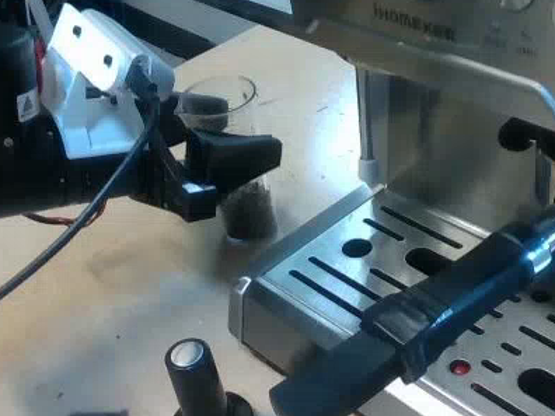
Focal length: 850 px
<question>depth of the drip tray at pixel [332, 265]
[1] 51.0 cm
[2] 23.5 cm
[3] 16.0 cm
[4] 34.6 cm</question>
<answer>1</answer>
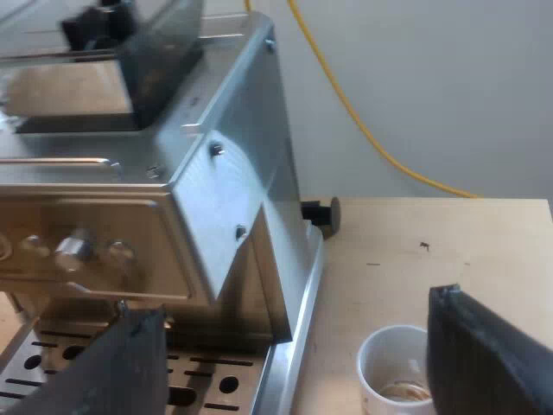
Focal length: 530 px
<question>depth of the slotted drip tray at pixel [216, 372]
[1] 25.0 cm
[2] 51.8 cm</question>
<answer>2</answer>
